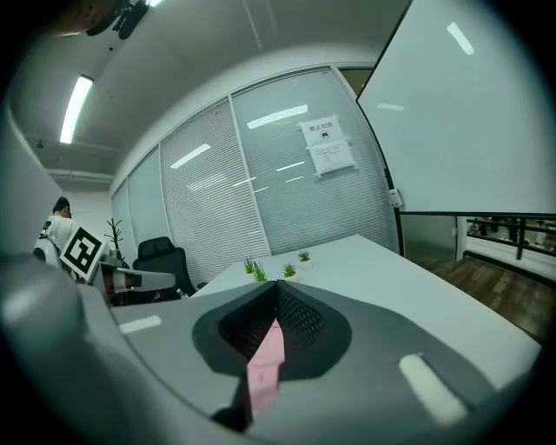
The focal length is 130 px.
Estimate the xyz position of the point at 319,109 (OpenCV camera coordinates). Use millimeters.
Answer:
(355, -933, 911)

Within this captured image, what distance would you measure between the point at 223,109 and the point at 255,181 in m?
0.880

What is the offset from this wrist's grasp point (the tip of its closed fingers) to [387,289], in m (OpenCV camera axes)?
(0.317, 0.150, 0.172)

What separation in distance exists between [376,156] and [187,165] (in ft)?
5.843

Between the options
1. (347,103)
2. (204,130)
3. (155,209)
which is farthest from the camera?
(155,209)

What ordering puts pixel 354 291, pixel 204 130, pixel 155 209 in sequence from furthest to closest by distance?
pixel 155 209 > pixel 204 130 > pixel 354 291

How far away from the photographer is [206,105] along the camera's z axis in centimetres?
106.5

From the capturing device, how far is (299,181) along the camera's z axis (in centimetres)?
99.0

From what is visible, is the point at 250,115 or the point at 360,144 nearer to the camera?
the point at 360,144

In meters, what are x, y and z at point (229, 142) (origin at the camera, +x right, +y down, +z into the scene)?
(-0.438, -0.692, 1.066)

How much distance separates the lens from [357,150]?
88.9 centimetres

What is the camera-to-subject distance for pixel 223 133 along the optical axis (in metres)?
1.074

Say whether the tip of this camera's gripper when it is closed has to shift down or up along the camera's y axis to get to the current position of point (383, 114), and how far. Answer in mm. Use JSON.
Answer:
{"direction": "up", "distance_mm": 690}

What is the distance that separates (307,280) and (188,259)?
1.325 m

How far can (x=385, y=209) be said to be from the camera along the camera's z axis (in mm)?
882

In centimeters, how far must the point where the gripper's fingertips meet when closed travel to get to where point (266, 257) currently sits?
91.1

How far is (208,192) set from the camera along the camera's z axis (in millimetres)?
1132

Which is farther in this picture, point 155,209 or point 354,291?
point 155,209

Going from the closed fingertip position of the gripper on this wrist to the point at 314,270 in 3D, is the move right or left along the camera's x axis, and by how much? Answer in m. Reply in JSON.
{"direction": "right", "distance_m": 0.172}

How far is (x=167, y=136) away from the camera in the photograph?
120.7cm

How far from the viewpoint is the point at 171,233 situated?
4.148ft

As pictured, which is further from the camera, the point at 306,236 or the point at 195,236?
the point at 195,236

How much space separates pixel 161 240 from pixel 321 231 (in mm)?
1434

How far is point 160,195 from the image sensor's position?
4.193 ft

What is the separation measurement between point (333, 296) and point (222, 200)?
1177 mm

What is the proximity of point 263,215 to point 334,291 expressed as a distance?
0.789m

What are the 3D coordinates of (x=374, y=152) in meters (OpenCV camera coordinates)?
(0.790, -0.532, 0.863)
